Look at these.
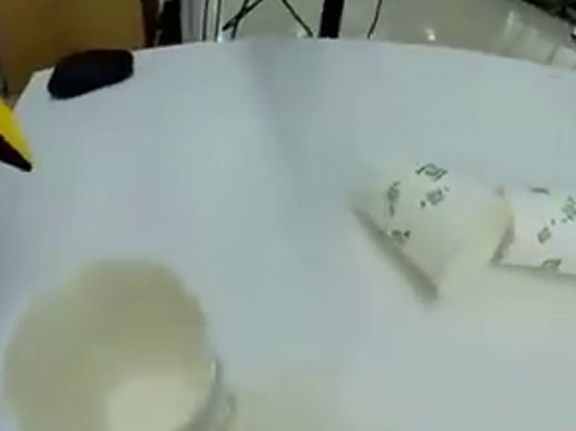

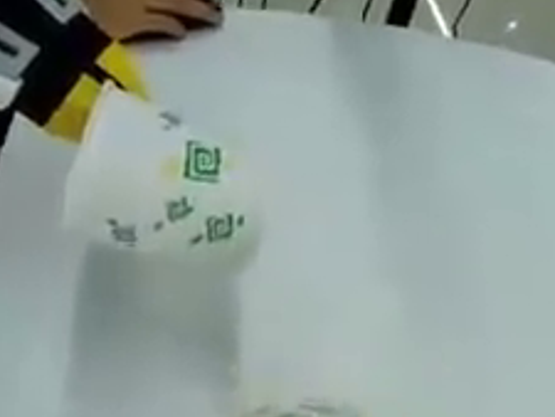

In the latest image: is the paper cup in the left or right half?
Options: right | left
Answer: left
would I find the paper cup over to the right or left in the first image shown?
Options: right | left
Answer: right
